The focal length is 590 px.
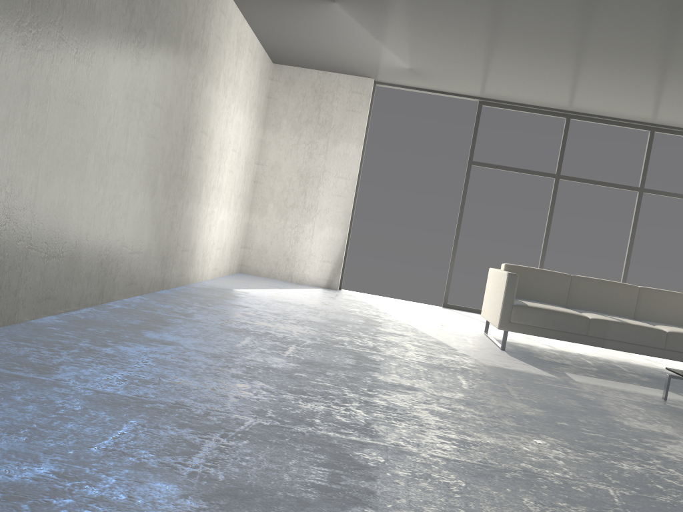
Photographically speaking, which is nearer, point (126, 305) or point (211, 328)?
point (211, 328)

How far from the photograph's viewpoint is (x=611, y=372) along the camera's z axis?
4.33 meters

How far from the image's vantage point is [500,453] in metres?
2.10

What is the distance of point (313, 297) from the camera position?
231 inches

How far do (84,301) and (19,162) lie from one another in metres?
1.05

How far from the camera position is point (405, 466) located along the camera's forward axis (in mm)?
1829

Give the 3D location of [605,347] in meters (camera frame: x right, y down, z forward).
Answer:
(1.98, 0.69, 4.44)

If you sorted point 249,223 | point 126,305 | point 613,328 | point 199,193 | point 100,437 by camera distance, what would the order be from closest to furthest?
point 100,437 < point 126,305 < point 613,328 < point 199,193 < point 249,223

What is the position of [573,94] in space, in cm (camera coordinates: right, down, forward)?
(241, -168, 616)

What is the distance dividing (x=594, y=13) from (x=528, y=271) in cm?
204

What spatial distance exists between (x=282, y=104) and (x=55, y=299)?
4428 mm

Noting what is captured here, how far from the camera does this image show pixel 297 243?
6975 millimetres

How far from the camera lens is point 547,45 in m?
4.91

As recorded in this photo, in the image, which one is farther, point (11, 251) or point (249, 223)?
point (249, 223)

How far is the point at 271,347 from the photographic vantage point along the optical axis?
3.21 meters

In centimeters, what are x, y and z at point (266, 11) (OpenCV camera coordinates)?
(-67, -217, 525)

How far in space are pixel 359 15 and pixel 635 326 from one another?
3.31 meters

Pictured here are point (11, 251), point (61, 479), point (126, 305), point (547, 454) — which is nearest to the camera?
point (61, 479)

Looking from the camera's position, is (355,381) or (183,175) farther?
(183,175)

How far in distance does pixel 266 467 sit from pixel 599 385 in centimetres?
278

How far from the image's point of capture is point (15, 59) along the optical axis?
8.05 feet

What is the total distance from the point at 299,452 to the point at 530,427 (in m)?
1.18

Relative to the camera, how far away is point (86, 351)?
2519mm
